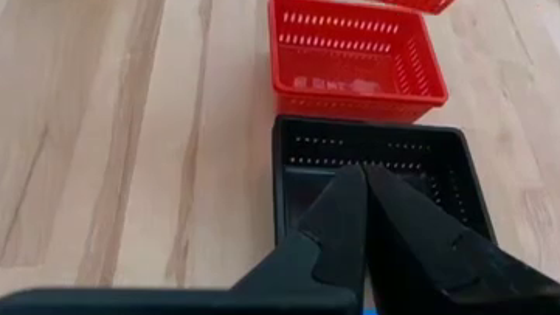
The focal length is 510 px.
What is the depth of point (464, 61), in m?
0.562
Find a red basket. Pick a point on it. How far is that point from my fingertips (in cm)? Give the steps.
Where the fingertips would meet: pixel (365, 186), depth ≈ 10.9 cm
Red basket: pixel (357, 70), depth ≈ 50.2 cm
Forward = object depth - fingertip depth = 50.2 - 10.9 = 39.3 cm
Right of the fingertips ≈ 3.0 cm
Down from the fingertips ≈ -4.8 cm
Straight-line distance = √(forward² + right² + down²) = √(39.3² + 3.0² + (-4.8)²) = 39.7 cm
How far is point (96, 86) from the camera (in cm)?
42.9
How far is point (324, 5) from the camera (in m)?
0.467
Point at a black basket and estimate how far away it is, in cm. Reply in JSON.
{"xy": [318, 145], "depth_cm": 39.9}
